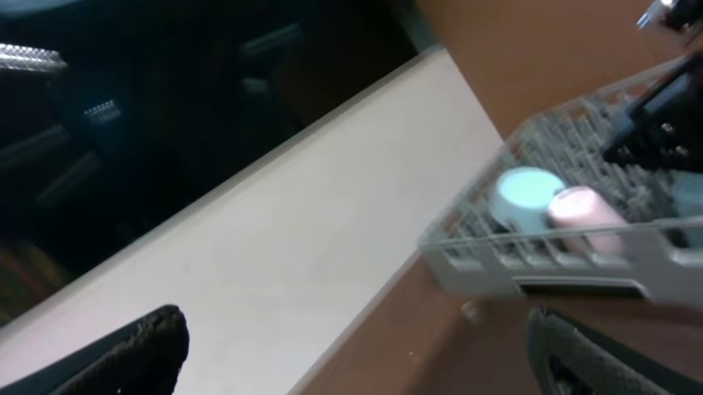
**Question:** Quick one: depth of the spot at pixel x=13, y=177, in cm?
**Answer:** ~60 cm

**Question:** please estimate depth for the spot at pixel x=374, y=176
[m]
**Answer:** ~0.83 m

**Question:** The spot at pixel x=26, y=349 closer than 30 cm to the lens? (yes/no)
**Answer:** no

